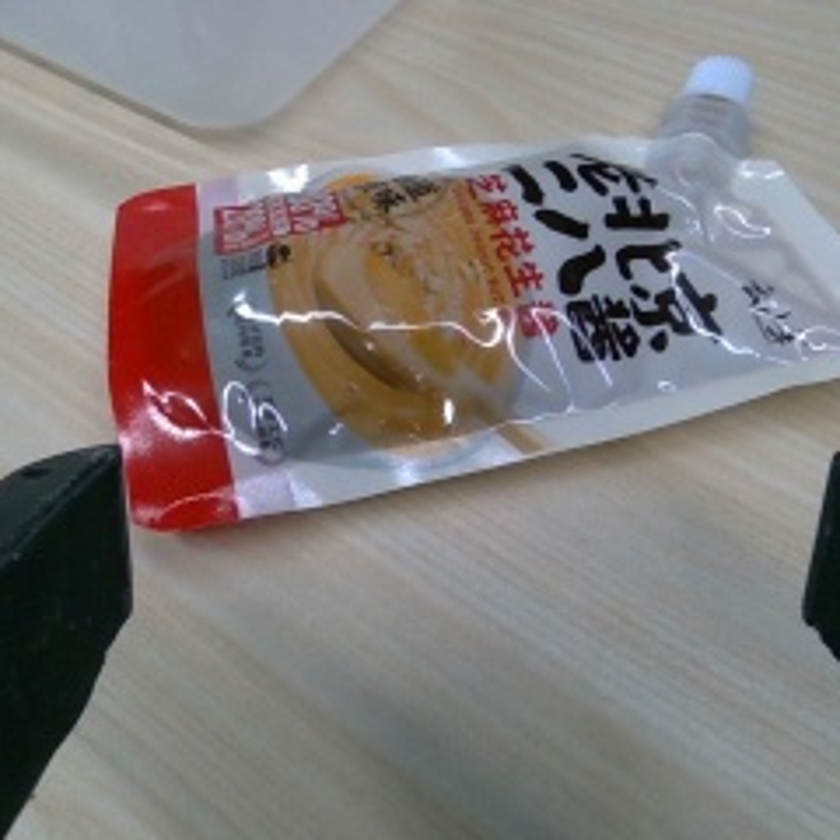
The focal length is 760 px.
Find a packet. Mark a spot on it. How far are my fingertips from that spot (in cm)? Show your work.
Where the fingertips would meet: at (451, 464), depth ~ 11.2 cm
Packet: at (411, 320), depth ~ 15.7 cm
Ahead = object depth - fingertip depth = 15.7 - 11.2 = 4.5 cm
Right of the fingertips ~ -0.5 cm
Down from the fingertips ~ -2.7 cm
Straight-line distance = sqrt(ahead**2 + right**2 + down**2) = sqrt(4.5**2 + (-0.5)**2 + (-2.7)**2) = 5.3 cm
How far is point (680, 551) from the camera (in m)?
0.145
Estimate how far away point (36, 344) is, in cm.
17.4
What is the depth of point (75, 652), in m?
0.078
